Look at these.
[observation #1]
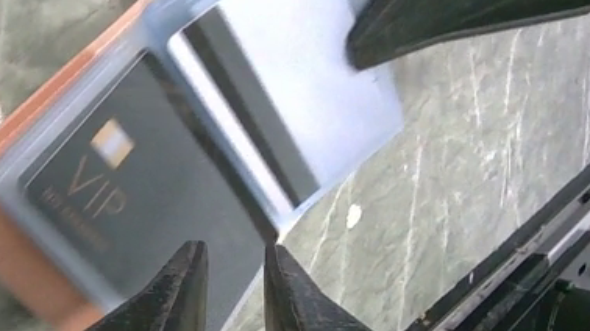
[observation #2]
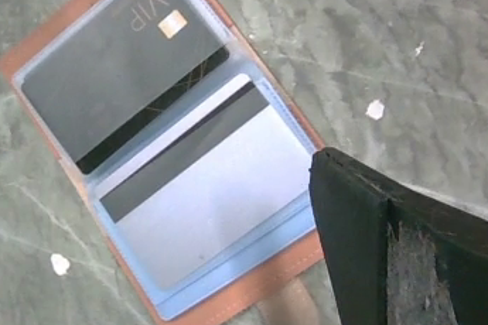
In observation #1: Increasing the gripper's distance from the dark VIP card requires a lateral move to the right.
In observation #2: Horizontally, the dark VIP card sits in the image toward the left.
